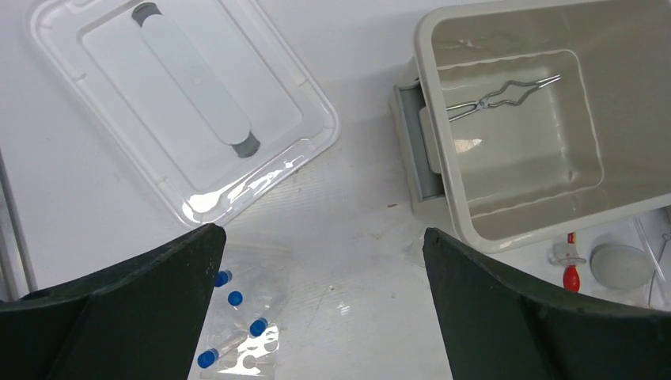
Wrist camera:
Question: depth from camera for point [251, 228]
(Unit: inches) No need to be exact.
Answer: Around 15 inches

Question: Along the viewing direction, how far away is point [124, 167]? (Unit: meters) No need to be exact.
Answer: Around 0.37 meters

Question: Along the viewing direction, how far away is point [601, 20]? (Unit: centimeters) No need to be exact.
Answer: Around 37 centimeters

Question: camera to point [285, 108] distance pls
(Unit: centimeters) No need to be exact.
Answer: Around 40 centimeters

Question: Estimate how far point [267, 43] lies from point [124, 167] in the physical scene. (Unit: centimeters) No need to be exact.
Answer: Around 21 centimeters

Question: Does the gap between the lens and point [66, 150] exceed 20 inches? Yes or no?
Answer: No

